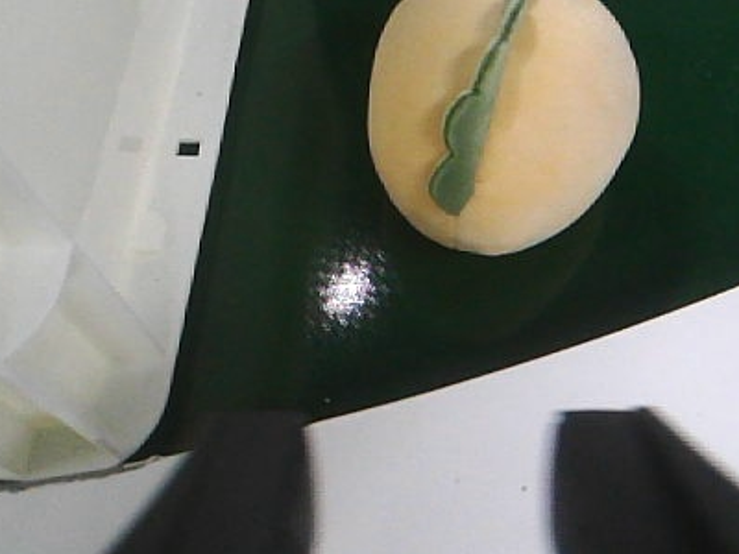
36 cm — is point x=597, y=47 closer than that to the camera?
yep
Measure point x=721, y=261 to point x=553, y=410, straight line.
They're about 79 mm apart.
